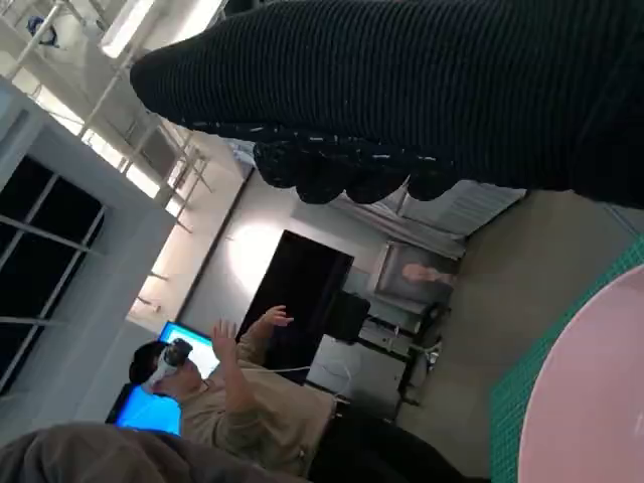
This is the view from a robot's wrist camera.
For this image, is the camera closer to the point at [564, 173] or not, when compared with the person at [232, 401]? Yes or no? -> yes
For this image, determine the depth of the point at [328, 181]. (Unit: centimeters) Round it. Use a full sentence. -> The range from the camera to the point at [328, 181] is 13 centimeters.
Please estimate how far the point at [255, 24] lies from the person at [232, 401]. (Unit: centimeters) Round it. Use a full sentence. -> The point at [255, 24] and the person at [232, 401] sit about 104 centimeters from each other.
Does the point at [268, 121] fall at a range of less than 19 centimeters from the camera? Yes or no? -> yes
